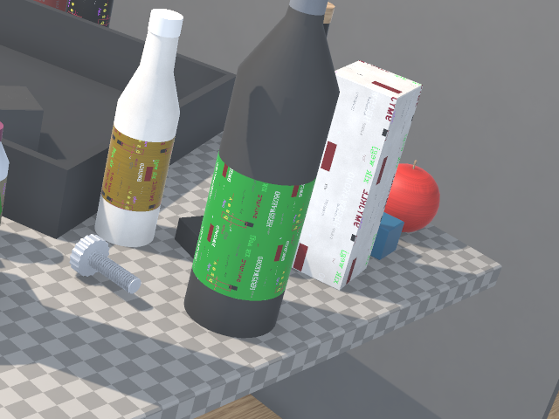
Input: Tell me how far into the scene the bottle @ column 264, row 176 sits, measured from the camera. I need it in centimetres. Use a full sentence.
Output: The bottle @ column 264, row 176 has a depth from the camera of 91.9 cm.
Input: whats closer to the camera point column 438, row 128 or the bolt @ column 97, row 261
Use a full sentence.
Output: Of point column 438, row 128 and the bolt @ column 97, row 261, the camera is closer to the bolt @ column 97, row 261.
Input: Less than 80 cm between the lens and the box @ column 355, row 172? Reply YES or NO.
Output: NO.
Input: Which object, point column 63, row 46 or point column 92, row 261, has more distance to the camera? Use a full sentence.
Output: As for point column 63, row 46 and point column 92, row 261, the farther away is point column 63, row 46.
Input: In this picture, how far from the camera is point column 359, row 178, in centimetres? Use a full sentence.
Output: The distance from the camera to point column 359, row 178 is 106.1 cm.
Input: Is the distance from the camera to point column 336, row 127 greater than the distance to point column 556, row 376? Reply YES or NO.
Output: NO.
